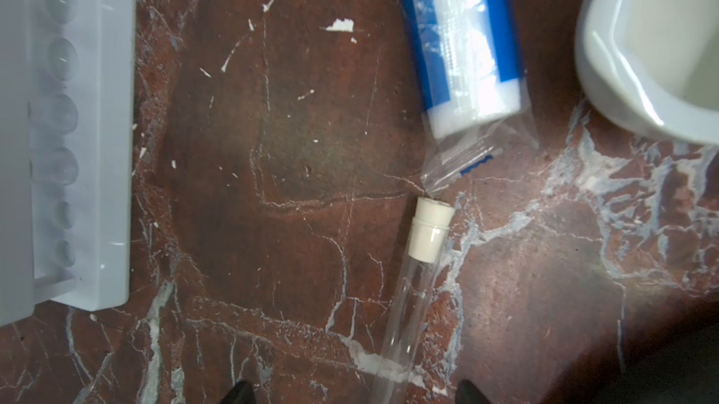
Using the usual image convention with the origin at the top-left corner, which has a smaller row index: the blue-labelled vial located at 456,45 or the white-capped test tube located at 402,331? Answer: the blue-labelled vial
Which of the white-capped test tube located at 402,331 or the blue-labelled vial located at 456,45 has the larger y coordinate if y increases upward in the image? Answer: the blue-labelled vial
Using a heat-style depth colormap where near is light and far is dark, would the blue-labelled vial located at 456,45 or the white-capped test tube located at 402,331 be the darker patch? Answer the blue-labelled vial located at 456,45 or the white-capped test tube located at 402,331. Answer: the white-capped test tube
